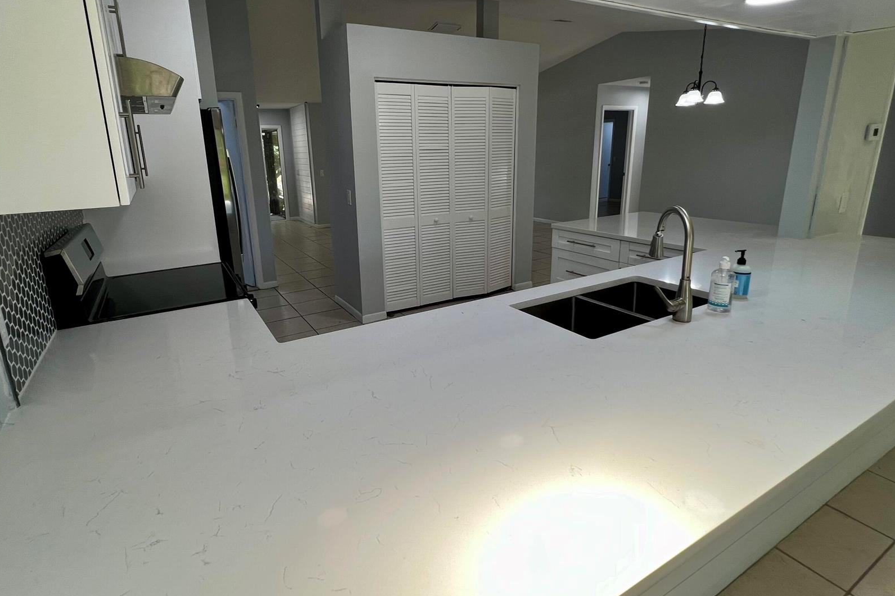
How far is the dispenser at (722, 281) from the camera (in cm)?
154.7
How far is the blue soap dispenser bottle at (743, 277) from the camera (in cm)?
167.5
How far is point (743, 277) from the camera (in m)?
1.641
